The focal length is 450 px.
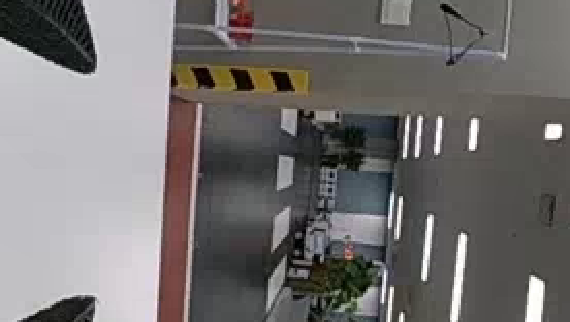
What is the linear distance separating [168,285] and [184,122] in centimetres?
106.9

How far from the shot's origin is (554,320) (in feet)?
11.12

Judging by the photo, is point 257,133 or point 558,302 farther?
point 257,133

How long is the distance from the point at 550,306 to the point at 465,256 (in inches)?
99.20

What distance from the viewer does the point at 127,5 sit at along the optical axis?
400 mm

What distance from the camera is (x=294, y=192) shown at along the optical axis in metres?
8.71

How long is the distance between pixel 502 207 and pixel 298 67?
3.69 metres

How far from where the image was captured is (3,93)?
0.26 m

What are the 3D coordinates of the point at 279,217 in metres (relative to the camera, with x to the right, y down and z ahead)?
(-0.087, 0.921, 7.193)

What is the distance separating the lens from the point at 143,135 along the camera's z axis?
449 millimetres

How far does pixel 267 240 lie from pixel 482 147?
306.8cm

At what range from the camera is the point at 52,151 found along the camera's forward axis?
1.026ft

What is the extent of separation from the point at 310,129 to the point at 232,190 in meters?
6.69

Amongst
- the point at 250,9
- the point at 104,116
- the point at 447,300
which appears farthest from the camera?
the point at 447,300

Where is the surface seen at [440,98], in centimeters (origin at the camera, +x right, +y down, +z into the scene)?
(71.4, -28.7, 208.5)

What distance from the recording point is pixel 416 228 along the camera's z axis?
9644 millimetres

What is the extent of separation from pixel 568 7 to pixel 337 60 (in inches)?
37.78

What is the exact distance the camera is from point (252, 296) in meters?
5.50

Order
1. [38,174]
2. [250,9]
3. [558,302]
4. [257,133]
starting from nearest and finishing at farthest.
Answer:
[38,174], [250,9], [558,302], [257,133]

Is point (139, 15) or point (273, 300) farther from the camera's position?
point (273, 300)

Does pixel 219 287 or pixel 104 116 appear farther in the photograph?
pixel 219 287

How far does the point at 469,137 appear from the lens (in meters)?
6.37

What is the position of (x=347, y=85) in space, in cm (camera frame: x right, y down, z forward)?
(27.7, -33.2, 201.0)
